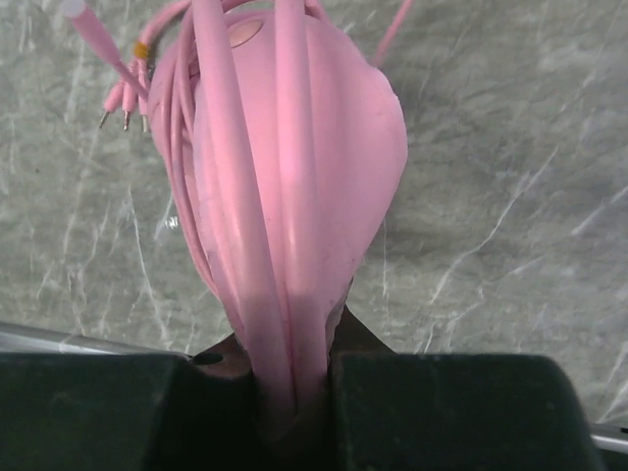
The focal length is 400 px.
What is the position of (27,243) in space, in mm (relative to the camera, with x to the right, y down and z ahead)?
(-266, 7, 375)

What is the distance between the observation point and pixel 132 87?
300mm

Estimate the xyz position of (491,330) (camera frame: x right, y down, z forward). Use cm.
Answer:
(12.8, 6.9, 28.4)

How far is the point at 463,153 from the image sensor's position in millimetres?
260

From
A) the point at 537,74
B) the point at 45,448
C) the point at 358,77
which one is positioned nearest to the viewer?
the point at 45,448

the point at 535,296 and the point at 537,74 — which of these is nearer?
the point at 537,74

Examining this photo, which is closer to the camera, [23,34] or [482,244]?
[482,244]

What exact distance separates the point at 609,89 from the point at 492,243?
4.45 inches

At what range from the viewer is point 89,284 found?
36.9 centimetres

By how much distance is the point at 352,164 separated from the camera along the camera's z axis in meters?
0.087

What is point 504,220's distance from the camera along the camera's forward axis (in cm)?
26.3

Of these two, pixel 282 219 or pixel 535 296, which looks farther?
pixel 535 296

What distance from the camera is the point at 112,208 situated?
0.341 meters

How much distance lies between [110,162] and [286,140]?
30.6 cm

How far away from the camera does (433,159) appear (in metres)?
0.265

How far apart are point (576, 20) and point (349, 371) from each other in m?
0.279

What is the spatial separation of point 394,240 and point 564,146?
0.403 feet

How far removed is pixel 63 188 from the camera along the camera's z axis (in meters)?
0.348

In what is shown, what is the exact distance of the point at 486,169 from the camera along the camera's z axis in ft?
0.848

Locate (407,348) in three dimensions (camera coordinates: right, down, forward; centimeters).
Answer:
(7.1, 8.6, 30.4)

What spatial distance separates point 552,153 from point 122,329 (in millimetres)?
376

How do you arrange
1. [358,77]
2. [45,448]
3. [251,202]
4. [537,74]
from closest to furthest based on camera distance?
[45,448], [251,202], [358,77], [537,74]

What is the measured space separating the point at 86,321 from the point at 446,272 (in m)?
0.329
